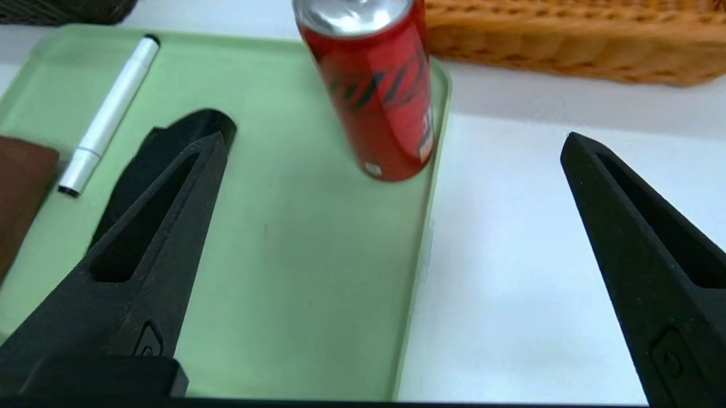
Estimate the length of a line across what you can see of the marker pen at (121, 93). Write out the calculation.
True size ~ 14.9 cm
Endpoints: (65, 193), (154, 37)
Size in the image = sqrt((154 - 65)**2 + (193 - 37)**2) = 180 px
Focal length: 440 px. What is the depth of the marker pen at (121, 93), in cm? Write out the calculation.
Depth = focal length * true size / size in the image = 440 * 14.9 / 180 = 36.4 cm
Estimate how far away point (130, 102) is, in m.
0.373
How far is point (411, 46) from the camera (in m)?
0.196
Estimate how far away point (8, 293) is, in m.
0.315
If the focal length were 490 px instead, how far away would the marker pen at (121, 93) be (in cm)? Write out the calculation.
Depth = focal length * true size / size in the image = 490 * 14.9 / 180 = 40.6 cm
